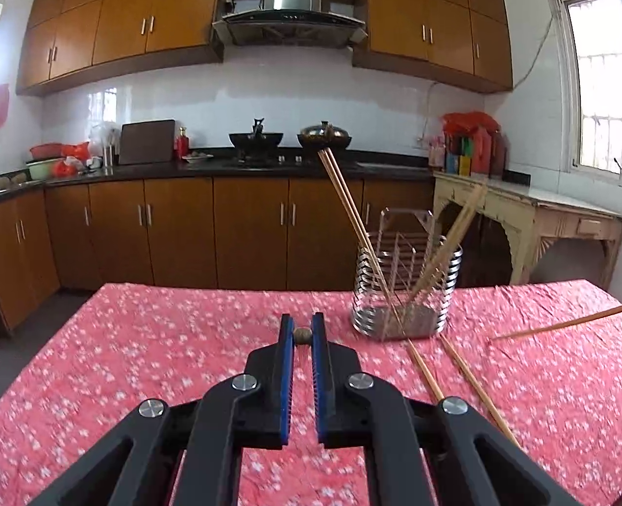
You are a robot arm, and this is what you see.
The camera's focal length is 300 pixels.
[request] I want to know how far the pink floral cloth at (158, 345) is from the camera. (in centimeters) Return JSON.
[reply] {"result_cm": 35.5}
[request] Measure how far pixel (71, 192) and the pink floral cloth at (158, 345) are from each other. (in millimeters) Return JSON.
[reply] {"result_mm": 1600}
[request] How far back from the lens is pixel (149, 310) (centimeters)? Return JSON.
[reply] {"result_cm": 43.0}
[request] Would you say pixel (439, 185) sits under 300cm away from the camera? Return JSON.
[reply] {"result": true}
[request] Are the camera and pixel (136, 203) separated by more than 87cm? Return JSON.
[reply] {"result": true}
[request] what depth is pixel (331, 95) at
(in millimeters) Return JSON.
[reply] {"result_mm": 1867}
